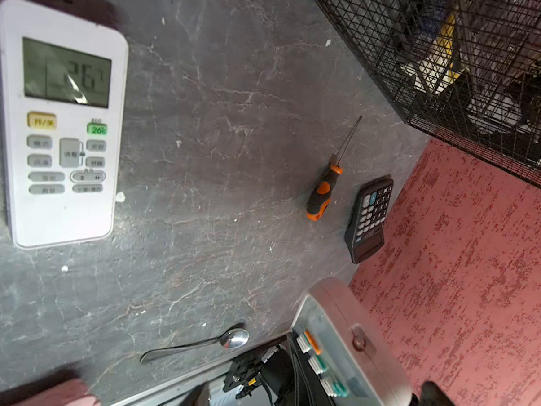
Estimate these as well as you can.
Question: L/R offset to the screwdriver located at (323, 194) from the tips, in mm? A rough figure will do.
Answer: 18 to the right

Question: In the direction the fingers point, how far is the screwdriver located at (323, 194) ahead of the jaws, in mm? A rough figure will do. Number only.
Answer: 337

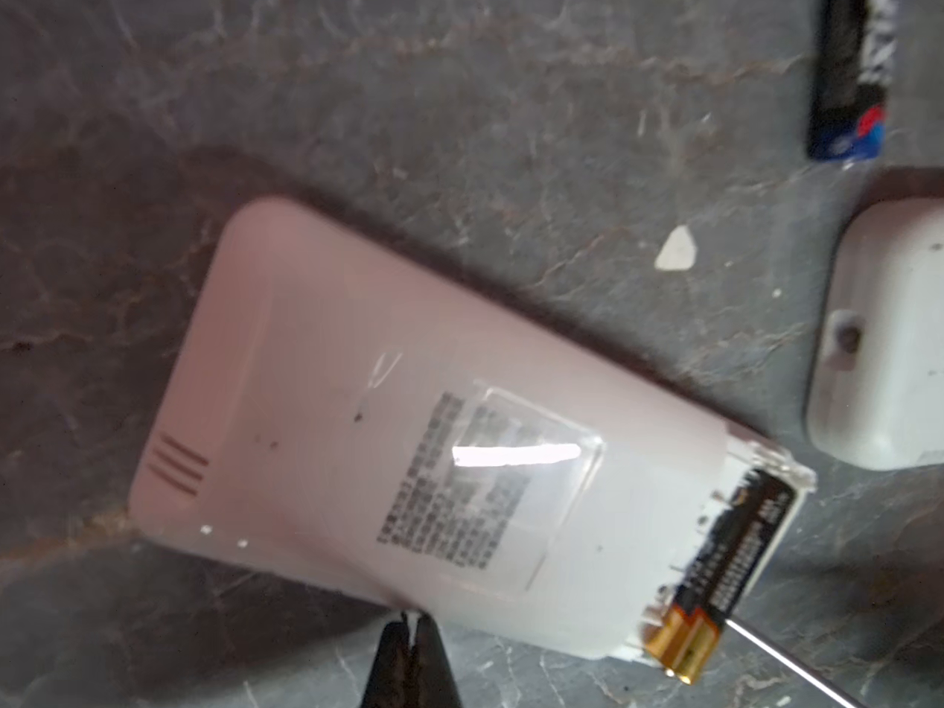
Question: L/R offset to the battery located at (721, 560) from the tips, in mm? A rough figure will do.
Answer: 63 to the right

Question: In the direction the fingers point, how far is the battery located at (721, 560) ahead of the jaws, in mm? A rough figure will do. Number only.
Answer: 11

